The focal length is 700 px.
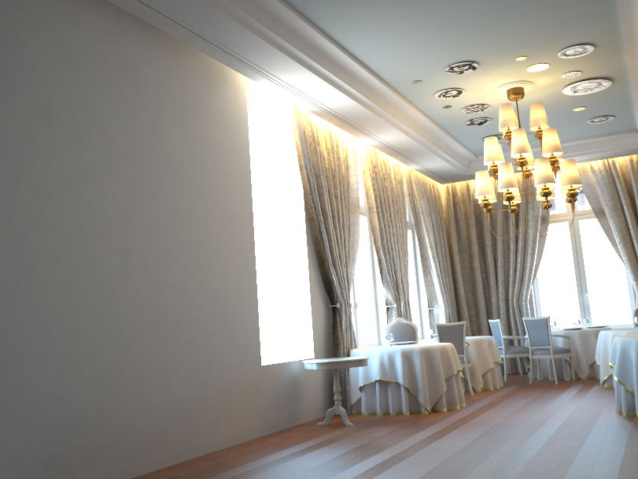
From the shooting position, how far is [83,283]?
221 inches

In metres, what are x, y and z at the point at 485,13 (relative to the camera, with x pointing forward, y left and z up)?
(7.41, -1.77, 2.40)

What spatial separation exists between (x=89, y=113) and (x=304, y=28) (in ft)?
8.45

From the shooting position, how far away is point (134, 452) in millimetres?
5950

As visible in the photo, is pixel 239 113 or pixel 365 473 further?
pixel 239 113

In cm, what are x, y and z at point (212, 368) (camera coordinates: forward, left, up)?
(712, 108, -131)

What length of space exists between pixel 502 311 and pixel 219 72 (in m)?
8.76

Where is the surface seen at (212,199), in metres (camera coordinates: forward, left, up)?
(7.47, 1.14, 0.43)

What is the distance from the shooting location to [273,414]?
8.11m

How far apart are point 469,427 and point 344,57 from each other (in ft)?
14.4

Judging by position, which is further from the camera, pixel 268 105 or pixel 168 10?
pixel 268 105

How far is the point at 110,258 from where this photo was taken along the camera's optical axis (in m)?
5.93

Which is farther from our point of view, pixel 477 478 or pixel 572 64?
pixel 572 64

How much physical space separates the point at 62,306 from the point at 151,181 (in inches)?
64.4

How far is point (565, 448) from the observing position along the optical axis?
607 centimetres

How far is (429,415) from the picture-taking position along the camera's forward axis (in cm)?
872

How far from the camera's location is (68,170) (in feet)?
18.3

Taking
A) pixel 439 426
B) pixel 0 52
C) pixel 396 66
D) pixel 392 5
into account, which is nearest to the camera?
pixel 0 52

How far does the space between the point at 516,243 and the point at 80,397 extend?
435 inches

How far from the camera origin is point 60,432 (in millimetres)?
5238

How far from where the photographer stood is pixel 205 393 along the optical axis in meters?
6.96

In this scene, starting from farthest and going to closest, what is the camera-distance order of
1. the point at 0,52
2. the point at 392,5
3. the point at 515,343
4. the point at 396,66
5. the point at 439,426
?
the point at 515,343, the point at 396,66, the point at 439,426, the point at 392,5, the point at 0,52

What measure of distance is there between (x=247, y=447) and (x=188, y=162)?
2.96 meters
